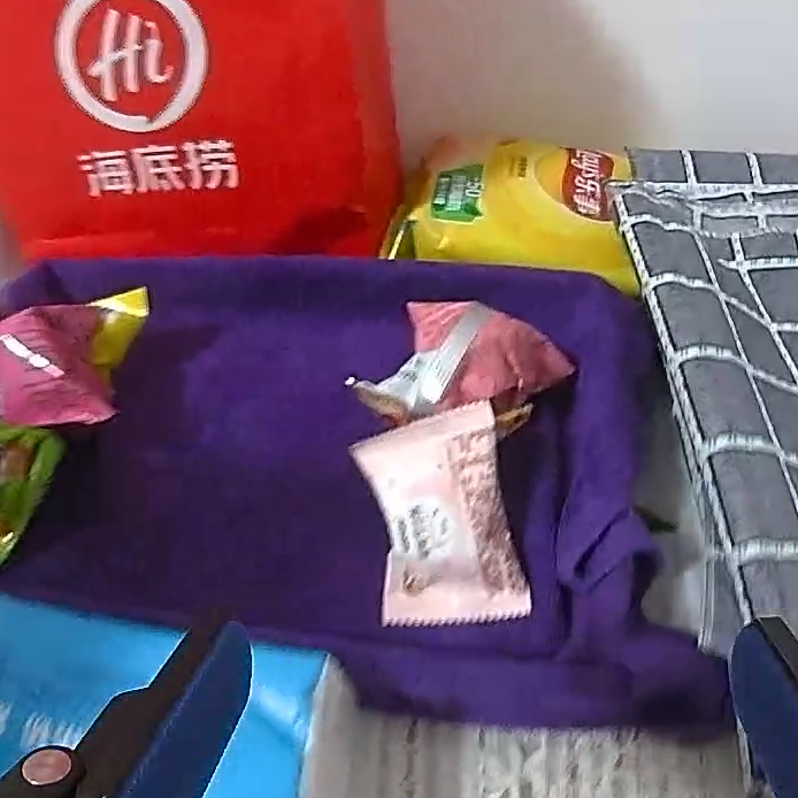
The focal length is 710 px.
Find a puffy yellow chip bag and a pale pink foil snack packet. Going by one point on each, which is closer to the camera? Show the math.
Puffy yellow chip bag: pixel (486, 199), depth ~ 36.2 cm
Pale pink foil snack packet: pixel (454, 567), depth ~ 25.0 cm
Depths: 25.0 < 36.2
Closer to the camera: pale pink foil snack packet
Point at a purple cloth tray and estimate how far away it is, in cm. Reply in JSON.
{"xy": [224, 495], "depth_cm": 28.8}
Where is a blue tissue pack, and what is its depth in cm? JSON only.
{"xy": [1, 676], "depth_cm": 16.9}
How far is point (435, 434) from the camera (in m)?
0.259
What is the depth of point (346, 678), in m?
0.210
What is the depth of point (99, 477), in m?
0.291
